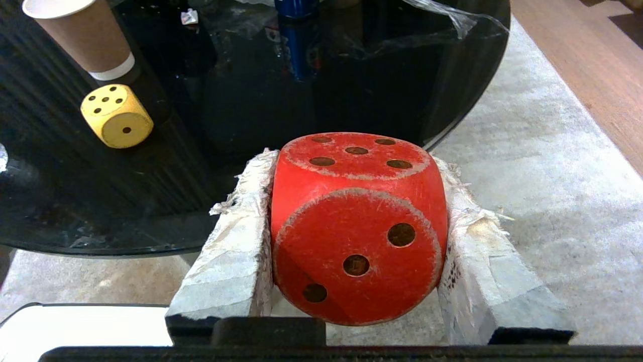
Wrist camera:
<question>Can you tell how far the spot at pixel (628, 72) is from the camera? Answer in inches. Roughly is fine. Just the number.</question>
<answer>38</answer>
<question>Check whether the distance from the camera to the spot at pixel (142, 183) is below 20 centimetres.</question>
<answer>no</answer>
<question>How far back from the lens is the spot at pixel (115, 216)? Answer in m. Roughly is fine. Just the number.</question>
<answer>0.31</answer>
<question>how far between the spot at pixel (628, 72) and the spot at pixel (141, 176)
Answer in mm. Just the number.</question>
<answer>1315</answer>
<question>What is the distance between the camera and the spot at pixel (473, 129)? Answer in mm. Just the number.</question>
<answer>876</answer>
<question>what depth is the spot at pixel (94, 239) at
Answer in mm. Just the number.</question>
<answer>299</answer>
